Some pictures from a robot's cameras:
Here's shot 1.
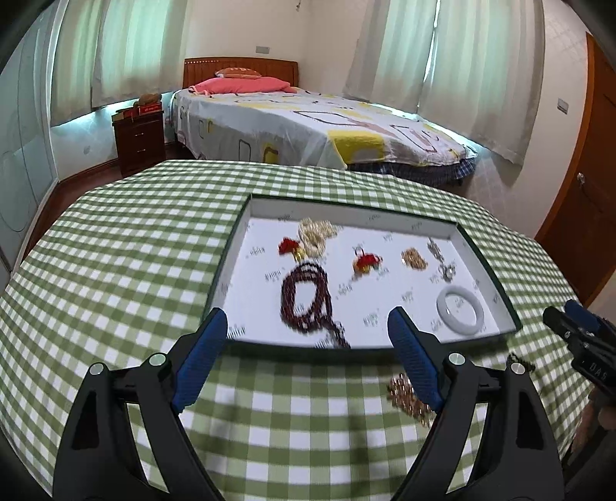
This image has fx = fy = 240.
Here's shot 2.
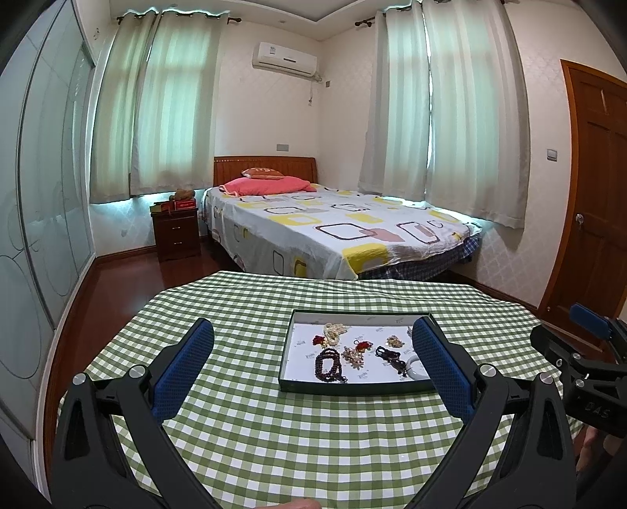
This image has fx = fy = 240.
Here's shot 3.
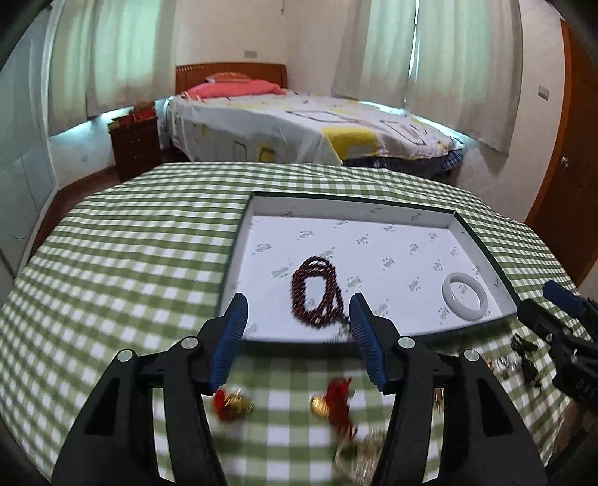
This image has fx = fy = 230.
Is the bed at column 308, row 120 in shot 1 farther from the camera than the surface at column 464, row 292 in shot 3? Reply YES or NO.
YES
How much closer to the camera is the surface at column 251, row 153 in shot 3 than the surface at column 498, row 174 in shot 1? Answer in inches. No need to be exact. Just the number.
18
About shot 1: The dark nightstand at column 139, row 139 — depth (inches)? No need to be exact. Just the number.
56
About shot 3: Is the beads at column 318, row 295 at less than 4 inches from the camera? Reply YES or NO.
NO
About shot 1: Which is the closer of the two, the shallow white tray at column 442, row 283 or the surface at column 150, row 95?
shallow white tray at column 442, row 283
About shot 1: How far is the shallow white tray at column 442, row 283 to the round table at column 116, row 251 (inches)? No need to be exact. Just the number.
17
